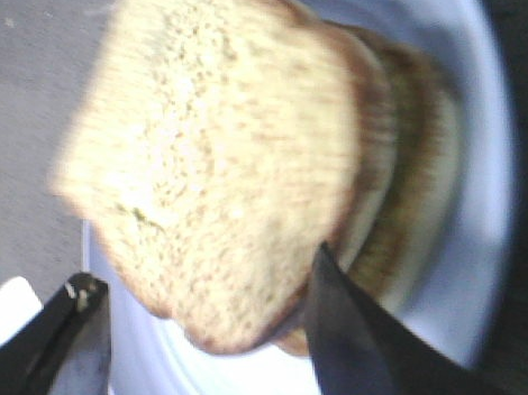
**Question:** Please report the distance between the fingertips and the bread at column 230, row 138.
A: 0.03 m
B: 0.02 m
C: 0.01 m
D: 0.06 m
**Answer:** D: 0.06 m

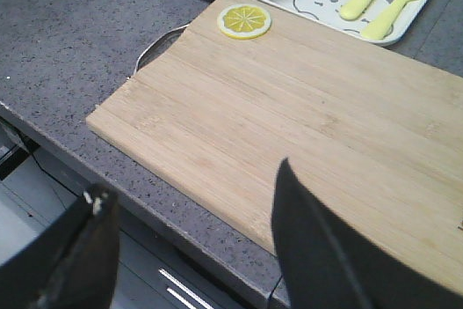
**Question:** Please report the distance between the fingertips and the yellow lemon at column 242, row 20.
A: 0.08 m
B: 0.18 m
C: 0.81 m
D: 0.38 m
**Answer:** D: 0.38 m

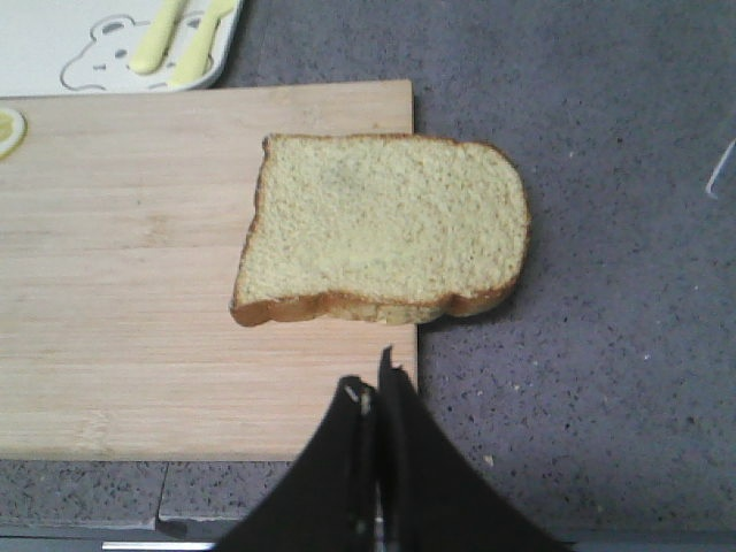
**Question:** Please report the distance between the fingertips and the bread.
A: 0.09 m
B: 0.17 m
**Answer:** B: 0.17 m

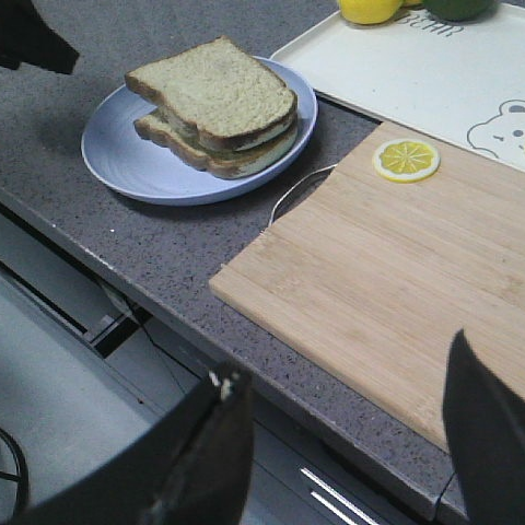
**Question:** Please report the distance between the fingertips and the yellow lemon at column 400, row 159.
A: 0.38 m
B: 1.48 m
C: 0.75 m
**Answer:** A: 0.38 m

